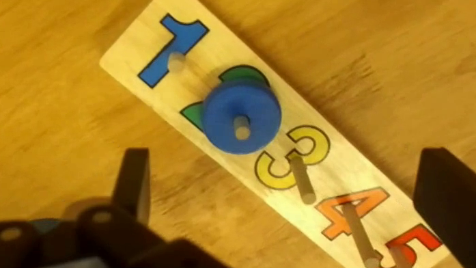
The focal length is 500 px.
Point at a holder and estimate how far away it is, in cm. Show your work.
Position in the image: (339, 171)
Endpoints: (247, 187), (315, 109)
Apparent size = √((315 - 247)² + (187 - 109)²) = 103 px
True size ≈ 5.4 cm
Depth = focal length × true size / apparent size = 500 × 5.4 / 103 = 26.2 cm
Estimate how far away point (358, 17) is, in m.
0.230
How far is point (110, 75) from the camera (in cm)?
24.3
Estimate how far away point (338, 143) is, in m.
0.253
